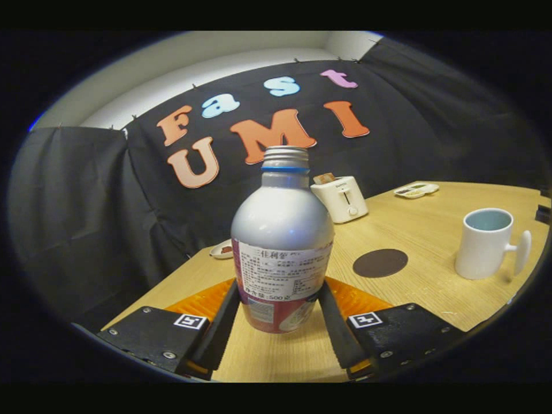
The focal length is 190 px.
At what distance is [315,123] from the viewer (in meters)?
0.821

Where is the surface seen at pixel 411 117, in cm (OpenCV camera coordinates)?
(76.7, -59.0, 73.3)

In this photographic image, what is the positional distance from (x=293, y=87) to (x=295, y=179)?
0.987 meters

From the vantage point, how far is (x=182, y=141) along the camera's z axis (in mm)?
873

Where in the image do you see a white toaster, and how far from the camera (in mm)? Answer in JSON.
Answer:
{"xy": [342, 199], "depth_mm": 552}

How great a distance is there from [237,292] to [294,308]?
0.141ft

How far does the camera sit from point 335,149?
83.9 cm

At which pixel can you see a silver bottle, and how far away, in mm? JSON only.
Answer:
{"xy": [281, 230], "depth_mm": 91}

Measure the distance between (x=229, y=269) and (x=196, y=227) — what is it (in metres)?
0.570

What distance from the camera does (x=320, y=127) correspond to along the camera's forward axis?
82.3 centimetres

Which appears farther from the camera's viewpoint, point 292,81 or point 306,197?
point 292,81

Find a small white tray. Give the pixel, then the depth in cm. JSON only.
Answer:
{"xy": [416, 190], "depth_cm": 54.0}

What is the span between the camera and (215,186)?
2.982 feet

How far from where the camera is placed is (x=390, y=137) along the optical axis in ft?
2.595

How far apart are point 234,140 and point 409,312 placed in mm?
952

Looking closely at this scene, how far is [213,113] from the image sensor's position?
2.764 feet

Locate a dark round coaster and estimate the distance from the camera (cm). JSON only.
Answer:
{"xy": [380, 262], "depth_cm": 27.0}

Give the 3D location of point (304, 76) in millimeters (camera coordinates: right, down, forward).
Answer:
(157, -817, 774)

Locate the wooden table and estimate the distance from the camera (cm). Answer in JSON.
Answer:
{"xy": [418, 293], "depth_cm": 15.7}

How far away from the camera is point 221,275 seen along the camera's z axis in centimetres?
45.4

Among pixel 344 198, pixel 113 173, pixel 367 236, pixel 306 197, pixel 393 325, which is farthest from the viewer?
pixel 113 173

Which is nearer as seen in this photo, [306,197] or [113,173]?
[306,197]

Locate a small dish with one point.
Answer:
(221, 250)
